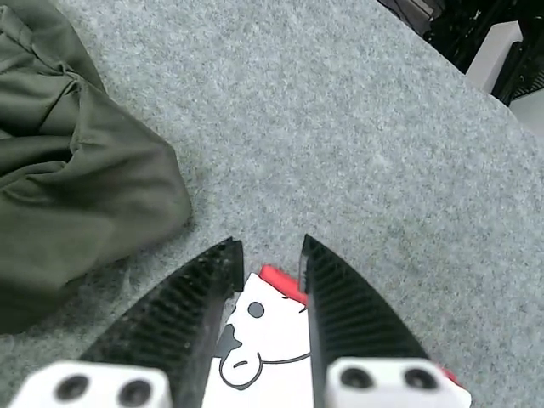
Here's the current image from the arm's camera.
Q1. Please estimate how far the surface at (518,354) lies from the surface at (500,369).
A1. approx. 22 mm

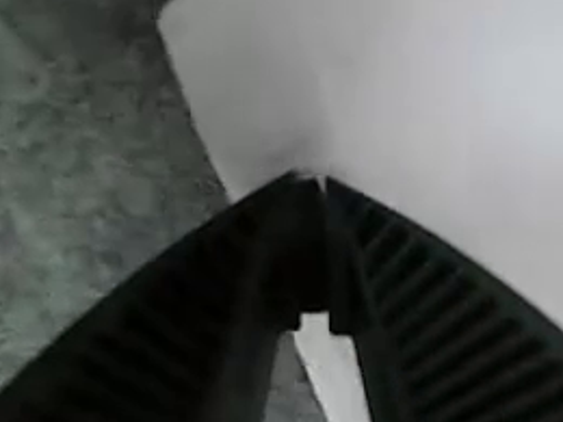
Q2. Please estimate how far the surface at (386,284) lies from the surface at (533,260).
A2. approx. 35 mm

